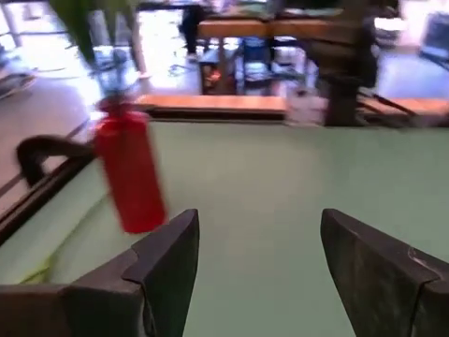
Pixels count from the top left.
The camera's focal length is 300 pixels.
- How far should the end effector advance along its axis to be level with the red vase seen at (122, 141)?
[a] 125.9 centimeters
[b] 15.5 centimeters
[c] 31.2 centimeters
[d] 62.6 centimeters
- [b]
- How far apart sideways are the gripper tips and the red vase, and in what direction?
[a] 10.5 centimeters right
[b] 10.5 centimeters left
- [b]
